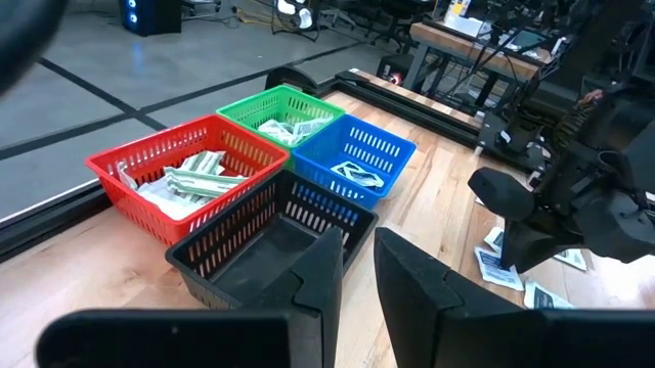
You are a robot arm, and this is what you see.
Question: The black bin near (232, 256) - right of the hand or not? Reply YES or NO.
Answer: NO

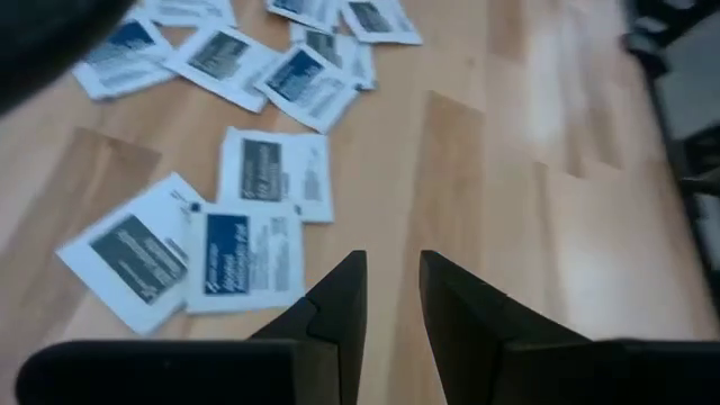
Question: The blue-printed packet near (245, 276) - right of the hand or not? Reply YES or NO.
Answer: NO

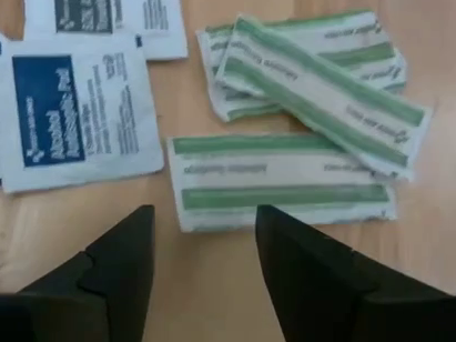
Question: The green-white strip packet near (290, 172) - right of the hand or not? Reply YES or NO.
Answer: YES

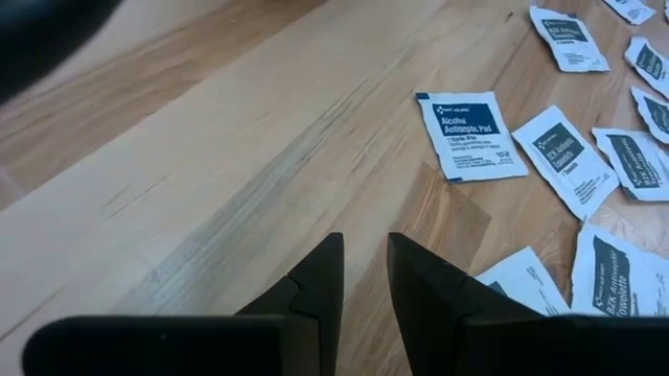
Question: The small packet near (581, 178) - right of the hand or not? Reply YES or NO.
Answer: YES

